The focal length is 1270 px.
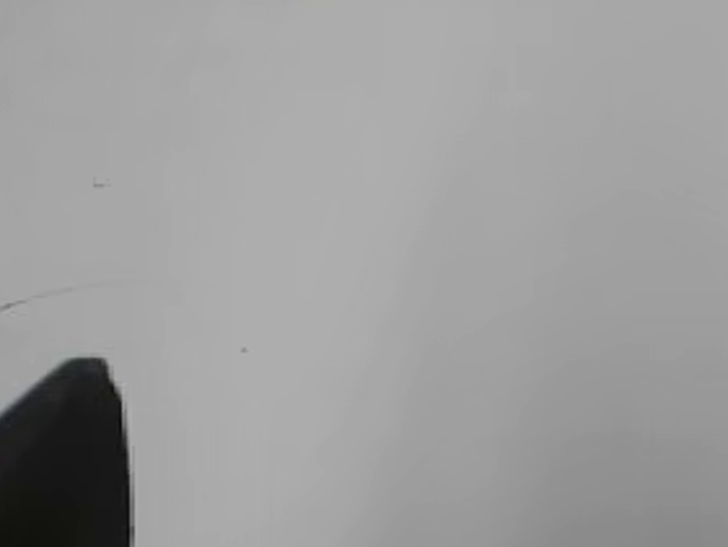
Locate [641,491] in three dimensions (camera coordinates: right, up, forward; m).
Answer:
(0.076, -0.059, 0.349)

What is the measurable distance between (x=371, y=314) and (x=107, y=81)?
0.125 m

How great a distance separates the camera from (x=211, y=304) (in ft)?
1.249

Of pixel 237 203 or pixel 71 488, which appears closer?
pixel 71 488

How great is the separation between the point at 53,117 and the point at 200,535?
0.150 metres

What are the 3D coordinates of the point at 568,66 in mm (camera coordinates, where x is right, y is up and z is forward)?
(70, 71, 427)

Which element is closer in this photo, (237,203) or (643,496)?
(643,496)

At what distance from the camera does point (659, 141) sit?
1.345ft

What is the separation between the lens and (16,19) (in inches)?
17.28

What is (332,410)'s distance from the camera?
362 millimetres

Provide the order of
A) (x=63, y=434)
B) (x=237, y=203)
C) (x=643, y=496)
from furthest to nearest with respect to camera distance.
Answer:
(x=237, y=203), (x=643, y=496), (x=63, y=434)

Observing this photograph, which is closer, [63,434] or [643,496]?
[63,434]

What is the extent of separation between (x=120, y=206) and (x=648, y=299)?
164 mm

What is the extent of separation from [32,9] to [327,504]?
8.12 inches

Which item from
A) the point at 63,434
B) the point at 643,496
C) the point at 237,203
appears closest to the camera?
the point at 63,434

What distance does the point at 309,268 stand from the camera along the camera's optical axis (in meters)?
0.386

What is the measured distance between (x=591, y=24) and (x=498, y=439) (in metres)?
0.161

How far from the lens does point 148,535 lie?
345mm

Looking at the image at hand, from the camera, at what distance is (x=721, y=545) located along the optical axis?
34.1 cm

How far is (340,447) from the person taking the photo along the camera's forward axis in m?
0.357

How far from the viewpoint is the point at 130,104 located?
0.420 meters

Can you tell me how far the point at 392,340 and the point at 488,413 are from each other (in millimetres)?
36

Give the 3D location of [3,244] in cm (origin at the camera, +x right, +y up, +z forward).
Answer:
(-10.7, 0.9, 39.2)
